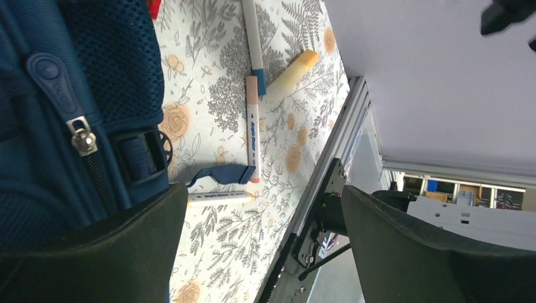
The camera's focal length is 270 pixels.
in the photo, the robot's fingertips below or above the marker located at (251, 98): below
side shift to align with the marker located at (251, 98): left: 1.8 cm
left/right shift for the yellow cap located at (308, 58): right: 5.9 cm
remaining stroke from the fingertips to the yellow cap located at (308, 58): 28.4 cm
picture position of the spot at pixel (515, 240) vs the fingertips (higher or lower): lower
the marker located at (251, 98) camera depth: 30.9 cm
